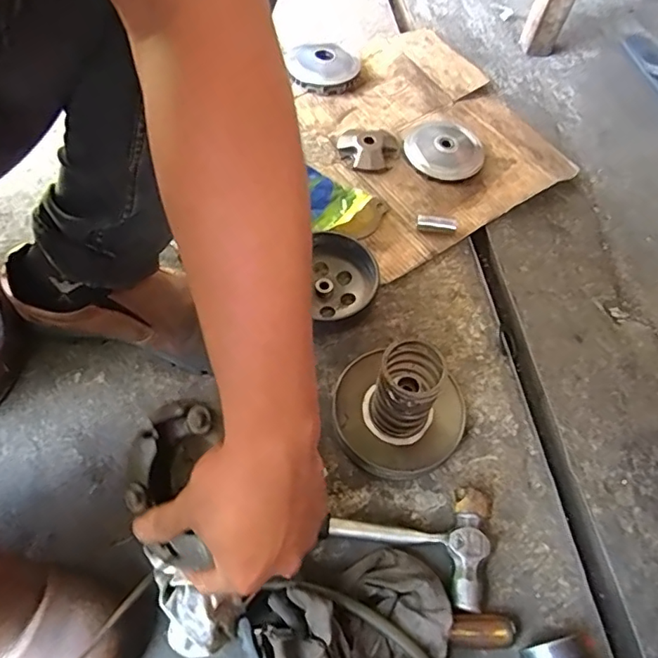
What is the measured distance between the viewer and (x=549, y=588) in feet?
1.663

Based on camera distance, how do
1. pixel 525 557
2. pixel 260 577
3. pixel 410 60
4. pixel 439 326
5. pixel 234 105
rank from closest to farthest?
pixel 234 105, pixel 260 577, pixel 525 557, pixel 439 326, pixel 410 60

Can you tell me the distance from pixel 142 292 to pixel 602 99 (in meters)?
0.939

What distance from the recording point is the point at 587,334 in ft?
2.222

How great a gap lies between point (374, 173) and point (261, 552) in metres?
0.578

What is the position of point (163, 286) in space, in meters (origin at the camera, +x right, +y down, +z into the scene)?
(-0.170, -0.044, 0.553)

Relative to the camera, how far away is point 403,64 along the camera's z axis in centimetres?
91.3

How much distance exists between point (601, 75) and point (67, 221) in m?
1.055

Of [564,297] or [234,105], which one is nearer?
[234,105]

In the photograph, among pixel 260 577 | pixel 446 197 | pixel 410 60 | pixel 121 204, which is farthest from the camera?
pixel 410 60

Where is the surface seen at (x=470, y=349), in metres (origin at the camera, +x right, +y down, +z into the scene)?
(0.167, 0.024, 0.635)

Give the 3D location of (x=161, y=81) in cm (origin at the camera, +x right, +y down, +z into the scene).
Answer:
(-8.1, -11.9, 26.0)

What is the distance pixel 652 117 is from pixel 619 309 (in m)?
0.496

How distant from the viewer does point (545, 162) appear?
818mm

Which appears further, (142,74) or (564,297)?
(564,297)

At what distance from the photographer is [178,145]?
262mm

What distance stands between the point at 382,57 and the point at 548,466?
71.2 cm

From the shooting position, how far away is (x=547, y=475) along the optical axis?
56.4 centimetres

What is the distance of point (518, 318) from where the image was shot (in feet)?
2.179

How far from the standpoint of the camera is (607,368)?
25.69 inches

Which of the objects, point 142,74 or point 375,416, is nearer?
point 142,74

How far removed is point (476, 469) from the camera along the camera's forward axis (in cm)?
56.1

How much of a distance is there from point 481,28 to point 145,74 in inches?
39.91
